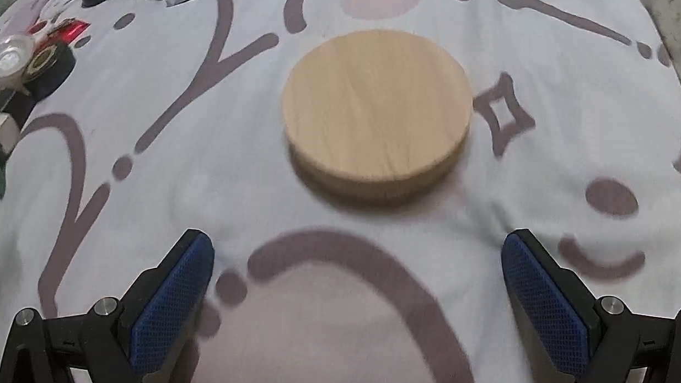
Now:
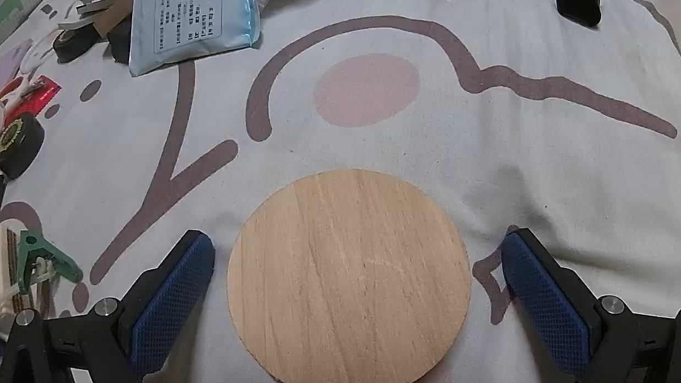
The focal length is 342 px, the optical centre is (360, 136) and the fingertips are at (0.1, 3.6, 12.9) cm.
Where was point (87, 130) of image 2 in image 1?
[125, 47]
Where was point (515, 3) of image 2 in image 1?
out of view
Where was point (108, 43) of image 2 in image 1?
out of view
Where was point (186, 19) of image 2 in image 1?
out of view
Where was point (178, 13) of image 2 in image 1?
out of view
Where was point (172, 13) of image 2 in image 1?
out of view
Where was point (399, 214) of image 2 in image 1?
[413, 53]
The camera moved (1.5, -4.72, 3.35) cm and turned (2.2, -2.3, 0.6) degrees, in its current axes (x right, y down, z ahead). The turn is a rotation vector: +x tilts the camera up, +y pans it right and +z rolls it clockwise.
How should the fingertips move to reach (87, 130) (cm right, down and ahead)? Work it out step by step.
In image 1: (125, 47)
Lens distortion: too large to triangulate
Depth by eye ≈ 15.8 cm
Right of the camera ≈ -16.5 cm
Down from the camera ≈ -0.4 cm
From the fingertips = (right, down, depth) - fingertips = (-16.5, -0.4, 15.8) - (0.1, 3.6, 12.9) = (-16.6, -4.0, 2.9) cm
Would the fingertips close on that exact spot? no
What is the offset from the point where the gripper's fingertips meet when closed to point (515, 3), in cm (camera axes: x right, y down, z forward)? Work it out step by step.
In image 1: out of view, so can't triangulate
Depth by eye ≈ 16.6 cm
Right of the camera ≈ 8.7 cm
Down from the camera ≈ -7.4 cm
From the fingertips = (right, down, depth) - fingertips = (8.7, -7.4, 16.6) - (0.1, 3.6, 12.9) = (8.6, -11.0, 3.7) cm
Would the fingertips close on that exact spot? no
